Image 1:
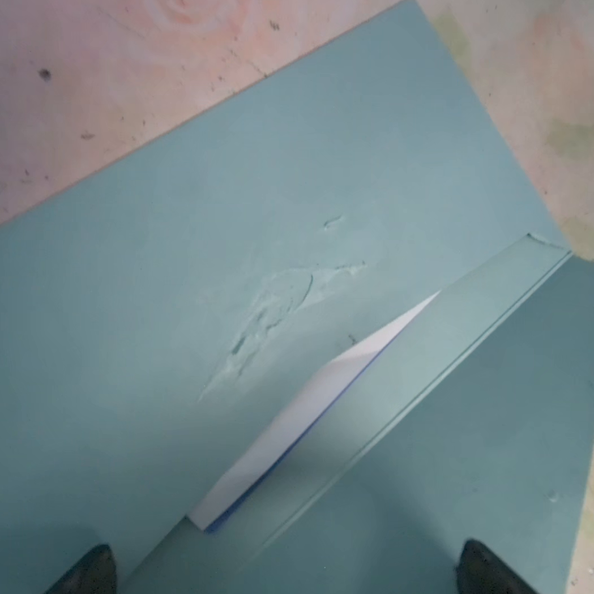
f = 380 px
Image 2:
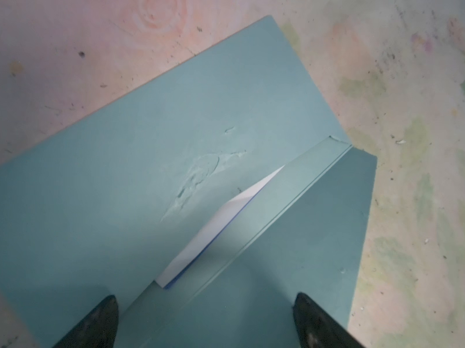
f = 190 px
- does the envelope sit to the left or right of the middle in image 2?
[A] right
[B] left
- [B] left
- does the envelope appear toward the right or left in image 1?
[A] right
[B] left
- [B] left
